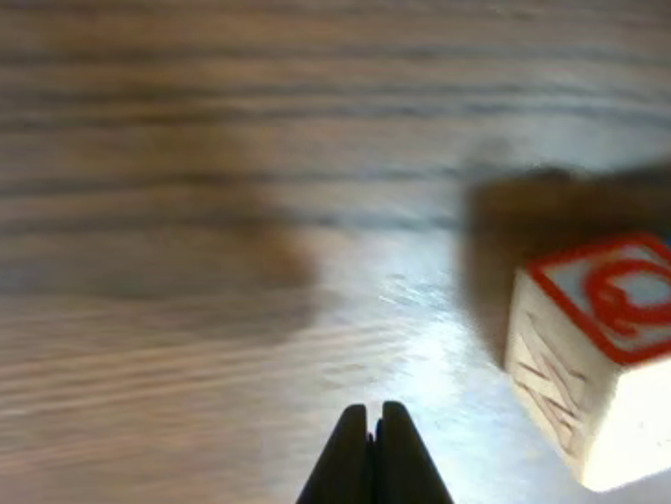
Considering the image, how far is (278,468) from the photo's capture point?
12.3 cm

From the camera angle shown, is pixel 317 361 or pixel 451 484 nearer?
pixel 317 361

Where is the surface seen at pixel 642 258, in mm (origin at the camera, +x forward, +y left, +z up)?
(107, -57, -1)

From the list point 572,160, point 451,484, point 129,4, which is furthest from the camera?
point 451,484

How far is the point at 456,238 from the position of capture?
104 mm

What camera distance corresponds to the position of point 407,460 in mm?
75

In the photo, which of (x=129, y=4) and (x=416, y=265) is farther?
(x=416, y=265)

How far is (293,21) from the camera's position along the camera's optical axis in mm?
77

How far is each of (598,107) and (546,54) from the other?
0.61 inches

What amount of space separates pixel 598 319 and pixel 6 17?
0.09 m

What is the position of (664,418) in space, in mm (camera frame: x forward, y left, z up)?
(96, -55, -28)

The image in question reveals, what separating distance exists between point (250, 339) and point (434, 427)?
5.1 centimetres

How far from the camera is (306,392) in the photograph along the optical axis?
0.11m

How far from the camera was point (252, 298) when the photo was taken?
99 millimetres

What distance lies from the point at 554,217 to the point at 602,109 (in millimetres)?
21

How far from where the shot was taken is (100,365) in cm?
9.8

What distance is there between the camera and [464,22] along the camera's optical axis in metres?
0.08

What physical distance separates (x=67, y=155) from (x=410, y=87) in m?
0.05

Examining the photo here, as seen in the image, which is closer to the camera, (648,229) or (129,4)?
(129,4)

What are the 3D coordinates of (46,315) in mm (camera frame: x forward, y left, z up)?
(91, 42, -9)

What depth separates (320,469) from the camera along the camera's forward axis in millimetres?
74

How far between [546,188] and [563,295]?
0.062 feet

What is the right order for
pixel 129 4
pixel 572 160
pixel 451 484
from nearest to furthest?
1. pixel 129 4
2. pixel 572 160
3. pixel 451 484
